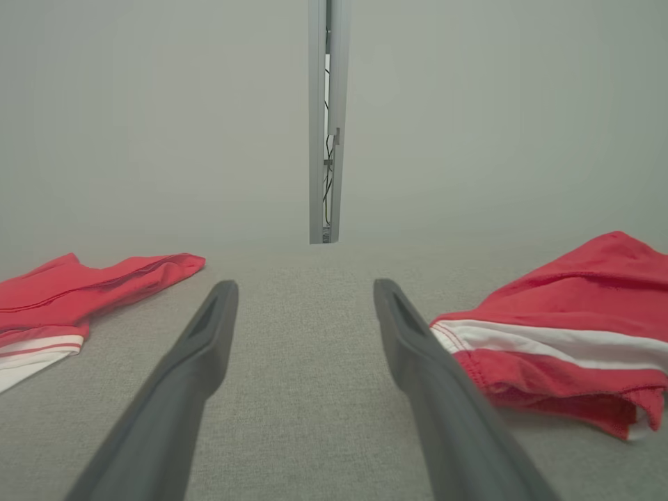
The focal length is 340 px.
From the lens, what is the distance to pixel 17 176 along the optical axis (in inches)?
25.74

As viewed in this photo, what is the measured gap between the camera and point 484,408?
6.4 cm

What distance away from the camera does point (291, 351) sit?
282 mm

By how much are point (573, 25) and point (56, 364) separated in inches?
39.86

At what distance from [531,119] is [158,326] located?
84.5 centimetres

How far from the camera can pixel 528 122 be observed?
2.566 ft

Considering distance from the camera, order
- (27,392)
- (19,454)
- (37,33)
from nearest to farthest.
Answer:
1. (19,454)
2. (27,392)
3. (37,33)

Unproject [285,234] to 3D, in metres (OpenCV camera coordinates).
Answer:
(-0.113, -0.039, 0.803)

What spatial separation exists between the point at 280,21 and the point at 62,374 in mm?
655

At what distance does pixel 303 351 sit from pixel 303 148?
542 millimetres

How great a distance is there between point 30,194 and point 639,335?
971mm

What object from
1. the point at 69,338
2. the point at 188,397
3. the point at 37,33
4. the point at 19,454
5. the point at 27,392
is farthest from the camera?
the point at 37,33

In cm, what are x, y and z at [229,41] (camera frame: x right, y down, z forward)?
(-19.2, -38.9, 62.9)

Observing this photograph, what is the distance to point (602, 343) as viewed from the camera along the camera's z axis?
216mm

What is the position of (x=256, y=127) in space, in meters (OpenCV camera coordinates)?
(-0.158, -0.252, 0.698)

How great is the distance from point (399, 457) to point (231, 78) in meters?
0.69

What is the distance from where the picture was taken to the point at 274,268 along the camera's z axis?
0.43 m

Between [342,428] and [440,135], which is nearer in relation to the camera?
[342,428]

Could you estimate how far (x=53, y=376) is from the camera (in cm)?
25.1

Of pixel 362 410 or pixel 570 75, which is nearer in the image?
pixel 362 410

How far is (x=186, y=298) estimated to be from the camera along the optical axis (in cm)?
35.7

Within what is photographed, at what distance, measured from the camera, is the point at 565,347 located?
0.21 metres

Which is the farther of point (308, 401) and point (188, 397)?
point (308, 401)
